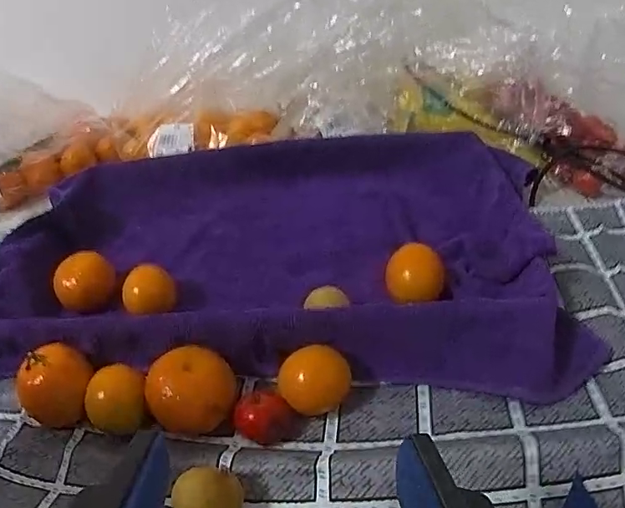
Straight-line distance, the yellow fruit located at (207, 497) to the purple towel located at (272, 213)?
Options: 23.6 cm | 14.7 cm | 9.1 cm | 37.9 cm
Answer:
23.6 cm
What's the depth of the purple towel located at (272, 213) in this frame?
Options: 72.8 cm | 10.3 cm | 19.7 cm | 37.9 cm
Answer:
37.9 cm
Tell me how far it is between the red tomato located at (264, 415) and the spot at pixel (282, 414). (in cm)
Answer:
0.8 cm
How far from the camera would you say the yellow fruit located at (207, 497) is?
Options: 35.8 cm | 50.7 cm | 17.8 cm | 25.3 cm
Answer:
17.8 cm
